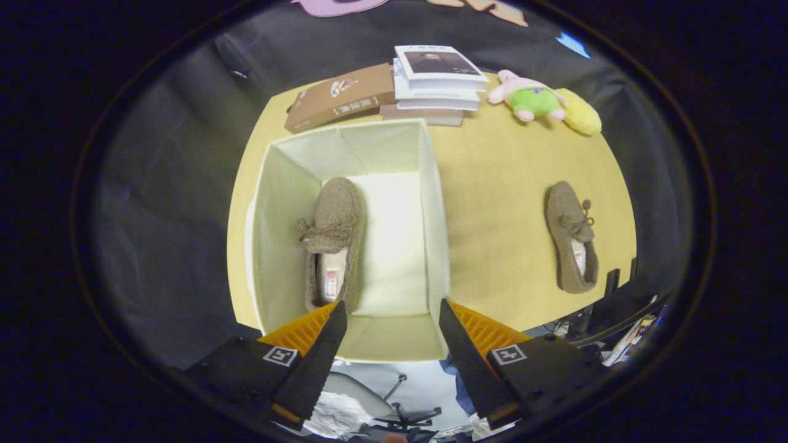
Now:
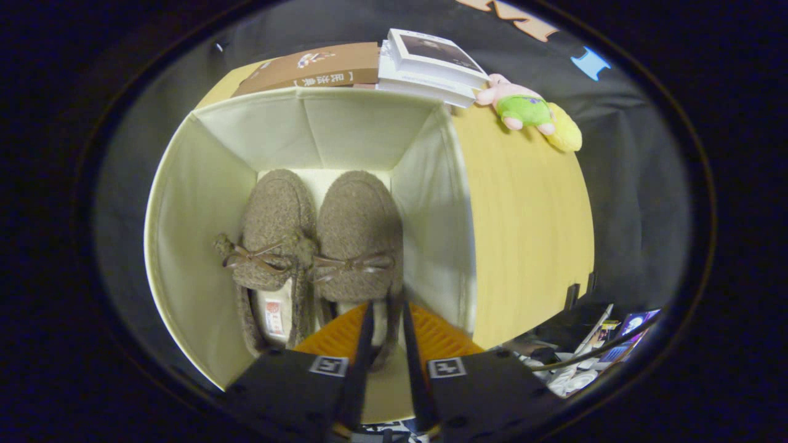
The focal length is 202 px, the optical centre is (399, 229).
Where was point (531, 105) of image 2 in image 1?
[536, 95]
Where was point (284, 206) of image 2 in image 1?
[342, 200]
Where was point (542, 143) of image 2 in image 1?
[564, 128]
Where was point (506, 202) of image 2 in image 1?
[529, 188]
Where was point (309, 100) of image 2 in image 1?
[346, 132]
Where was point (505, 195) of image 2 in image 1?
[527, 182]
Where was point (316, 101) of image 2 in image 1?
[351, 132]
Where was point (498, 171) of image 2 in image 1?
[519, 162]
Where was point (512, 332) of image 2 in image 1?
[544, 316]
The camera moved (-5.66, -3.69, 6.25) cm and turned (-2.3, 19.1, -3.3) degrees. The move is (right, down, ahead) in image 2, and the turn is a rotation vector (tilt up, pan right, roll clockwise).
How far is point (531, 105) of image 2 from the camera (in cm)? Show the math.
Match in image 1: (536, 95)
Lens distortion: too large to triangulate
Depth: about 27.4 cm
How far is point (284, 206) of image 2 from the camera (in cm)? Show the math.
Match in image 1: (342, 200)
Lens distortion: too large to triangulate
Depth: about 16.0 cm
